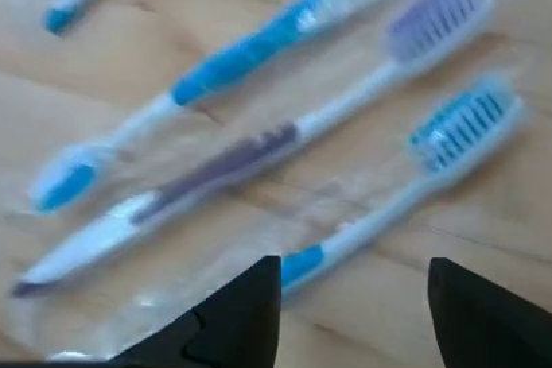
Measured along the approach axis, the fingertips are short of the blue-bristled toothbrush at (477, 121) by 1.8 centimetres.
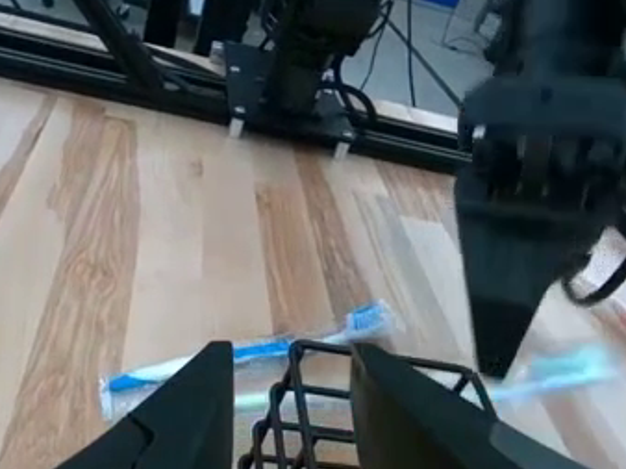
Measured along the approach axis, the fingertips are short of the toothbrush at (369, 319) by 24.4 centimetres.
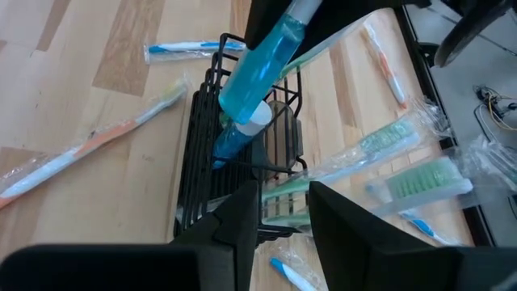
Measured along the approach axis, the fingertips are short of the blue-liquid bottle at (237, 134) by 9.6 centimetres.
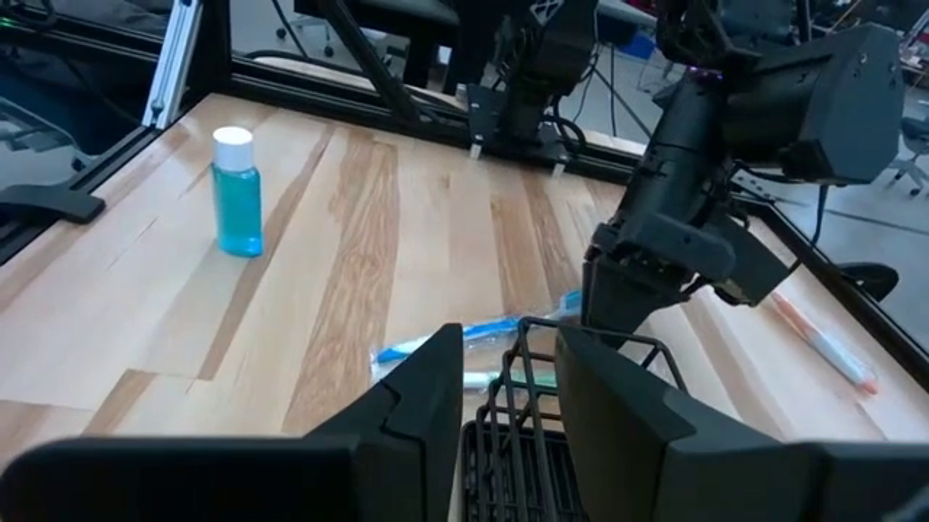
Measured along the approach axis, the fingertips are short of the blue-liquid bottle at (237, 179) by 20.5 centimetres.
